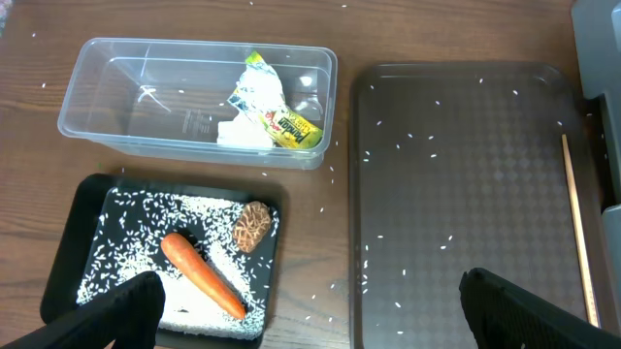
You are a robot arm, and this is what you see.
The distance separating the black tray located at (81, 228) from the fingertips is 0.437 meters.
